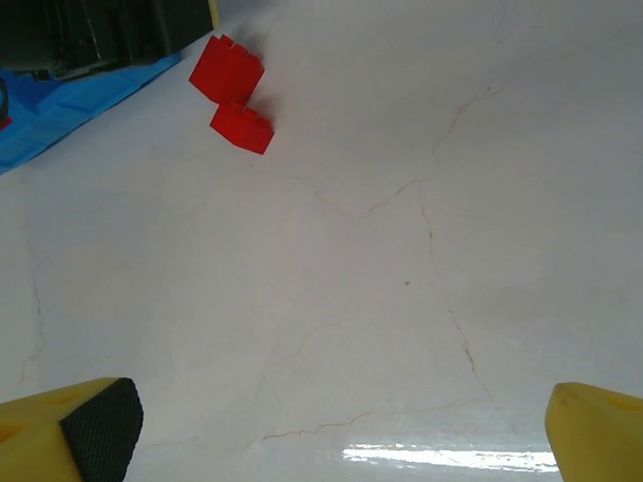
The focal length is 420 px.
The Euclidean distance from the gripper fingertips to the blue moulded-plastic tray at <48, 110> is 40.2 centimetres.
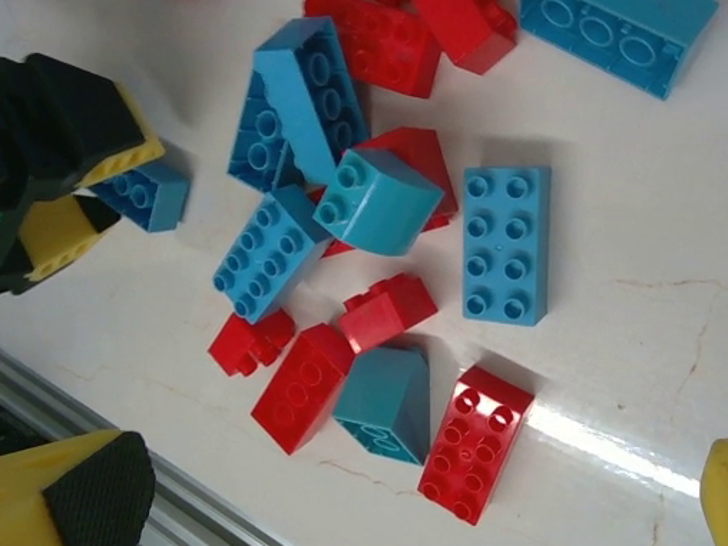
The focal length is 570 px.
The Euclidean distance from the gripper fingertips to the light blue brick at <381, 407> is 15.9 centimetres.
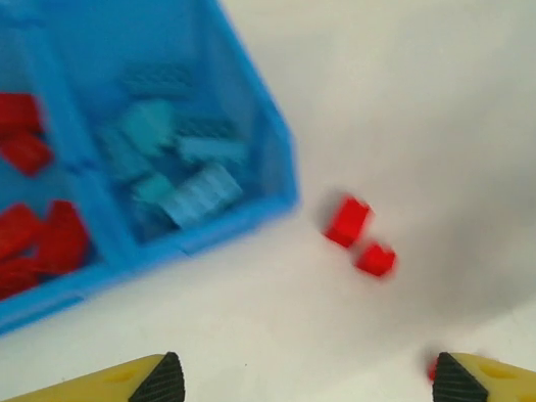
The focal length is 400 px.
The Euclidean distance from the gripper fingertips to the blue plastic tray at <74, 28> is 38.9 centimetres.
